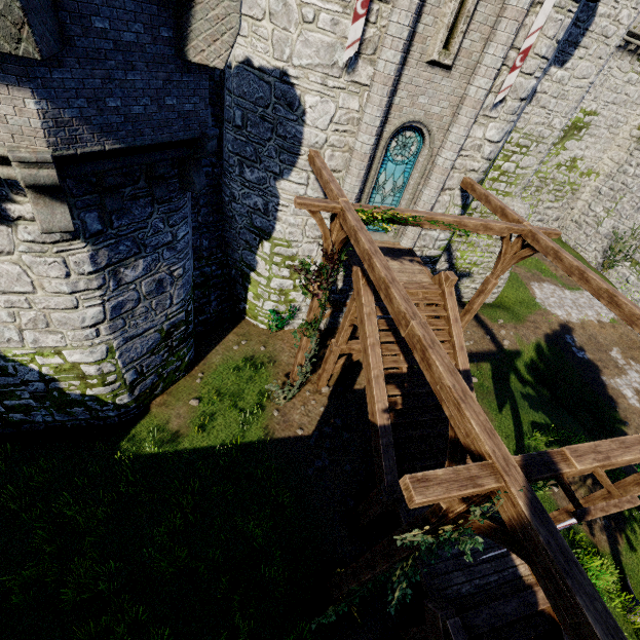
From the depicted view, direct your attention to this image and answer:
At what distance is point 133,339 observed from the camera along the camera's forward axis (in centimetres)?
899

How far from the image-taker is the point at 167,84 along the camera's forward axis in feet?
19.0

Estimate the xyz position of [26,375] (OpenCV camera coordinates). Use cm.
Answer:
(-740, 140, 827)

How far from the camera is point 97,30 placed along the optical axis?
15.0 ft

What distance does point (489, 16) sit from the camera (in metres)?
8.55

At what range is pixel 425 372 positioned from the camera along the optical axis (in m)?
4.62

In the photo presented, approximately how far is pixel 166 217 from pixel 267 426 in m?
7.53

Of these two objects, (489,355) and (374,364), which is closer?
(374,364)

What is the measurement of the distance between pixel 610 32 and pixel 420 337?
1692 centimetres

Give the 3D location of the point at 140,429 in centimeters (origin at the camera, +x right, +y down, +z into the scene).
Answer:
(-578, 353, 1057)

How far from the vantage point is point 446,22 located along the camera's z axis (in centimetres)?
830

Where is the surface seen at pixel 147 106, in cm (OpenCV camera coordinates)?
(-299, -370, 567)

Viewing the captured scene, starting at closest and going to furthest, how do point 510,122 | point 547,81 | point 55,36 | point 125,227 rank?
point 55,36
point 125,227
point 510,122
point 547,81

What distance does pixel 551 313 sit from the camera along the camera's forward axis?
66.5ft

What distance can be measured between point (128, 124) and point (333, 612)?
10.3 metres

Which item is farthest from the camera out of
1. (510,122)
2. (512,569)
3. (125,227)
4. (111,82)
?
(510,122)

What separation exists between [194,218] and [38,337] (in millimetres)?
6281

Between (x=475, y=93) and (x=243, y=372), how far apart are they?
11.9 m

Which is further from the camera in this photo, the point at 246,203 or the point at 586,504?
the point at 246,203

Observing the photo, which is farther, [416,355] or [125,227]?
[125,227]

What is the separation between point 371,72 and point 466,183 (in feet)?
16.6

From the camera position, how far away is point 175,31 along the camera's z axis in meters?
5.43

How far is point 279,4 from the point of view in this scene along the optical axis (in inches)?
320
